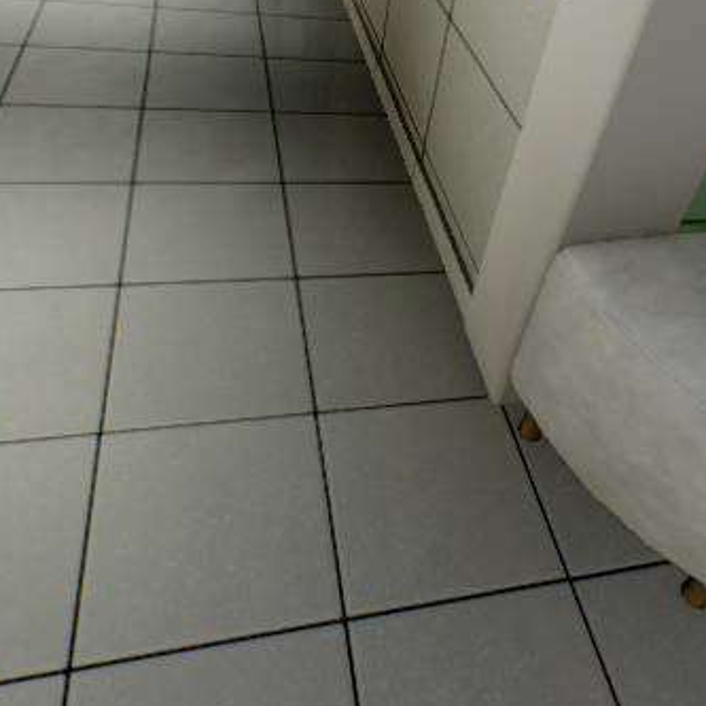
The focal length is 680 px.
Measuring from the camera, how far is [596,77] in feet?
3.87

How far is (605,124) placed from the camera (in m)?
1.19

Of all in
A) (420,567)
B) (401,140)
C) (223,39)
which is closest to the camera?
(420,567)

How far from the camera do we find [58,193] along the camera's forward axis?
2.25 m

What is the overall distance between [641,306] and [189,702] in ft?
3.60

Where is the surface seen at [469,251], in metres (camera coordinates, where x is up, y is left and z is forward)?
(0.32, -0.36, 2.01)

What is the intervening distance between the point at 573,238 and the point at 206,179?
143 cm

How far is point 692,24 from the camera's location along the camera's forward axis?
1.05 meters

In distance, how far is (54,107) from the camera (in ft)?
8.47

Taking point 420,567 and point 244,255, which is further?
point 244,255

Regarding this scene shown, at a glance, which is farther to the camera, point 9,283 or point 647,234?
point 9,283

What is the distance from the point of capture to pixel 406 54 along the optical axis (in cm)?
253

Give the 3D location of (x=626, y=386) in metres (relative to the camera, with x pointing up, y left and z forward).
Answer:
(-0.06, -0.53, 1.28)

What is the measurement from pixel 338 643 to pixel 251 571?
0.23 meters

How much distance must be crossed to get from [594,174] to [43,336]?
144 centimetres

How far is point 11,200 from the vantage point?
7.24ft

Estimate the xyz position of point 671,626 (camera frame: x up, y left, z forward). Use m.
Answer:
(-0.57, -0.69, 1.51)

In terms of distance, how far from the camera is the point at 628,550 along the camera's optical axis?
1.61m

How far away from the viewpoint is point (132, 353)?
73.2 inches

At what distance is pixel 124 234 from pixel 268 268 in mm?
462

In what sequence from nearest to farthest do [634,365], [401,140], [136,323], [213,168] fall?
[634,365]
[136,323]
[213,168]
[401,140]

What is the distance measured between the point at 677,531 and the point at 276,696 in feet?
2.67
